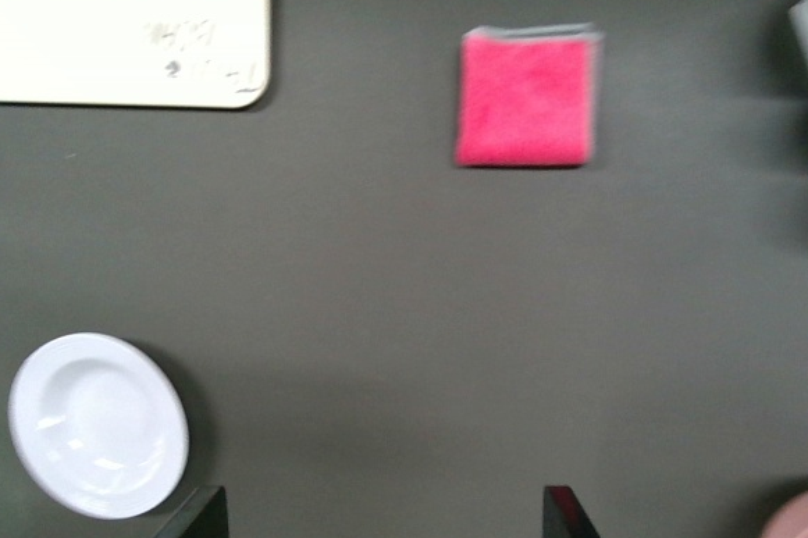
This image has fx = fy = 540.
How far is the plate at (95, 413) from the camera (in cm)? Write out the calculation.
Actual span ≈ 22.5 cm
Opposite edges: (29, 356), (168, 495)
Span in pixels = √((168 − 29)² + (495 − 356)²) = 197 px
Depth = focal length × actual span ÷ span in pixels = 540 × 22.5 ÷ 197 = 61.7 cm
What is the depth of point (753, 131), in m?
0.476
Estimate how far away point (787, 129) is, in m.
0.471
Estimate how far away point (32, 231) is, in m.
0.620
